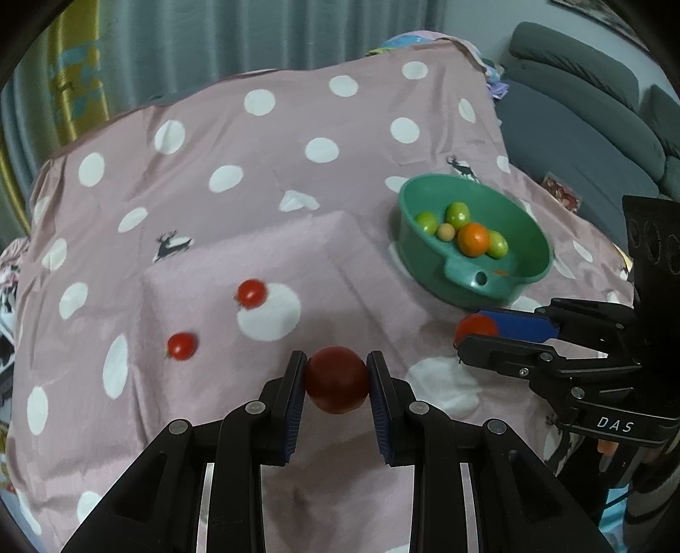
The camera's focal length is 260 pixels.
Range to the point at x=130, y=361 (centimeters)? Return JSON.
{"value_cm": 18.5}

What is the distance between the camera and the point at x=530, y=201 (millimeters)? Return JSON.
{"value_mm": 523}

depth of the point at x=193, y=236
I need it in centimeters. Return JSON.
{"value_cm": 33.9}

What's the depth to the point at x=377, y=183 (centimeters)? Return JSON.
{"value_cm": 43.7}

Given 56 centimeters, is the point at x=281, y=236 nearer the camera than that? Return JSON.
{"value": true}

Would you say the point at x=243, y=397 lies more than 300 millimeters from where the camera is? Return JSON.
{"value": false}

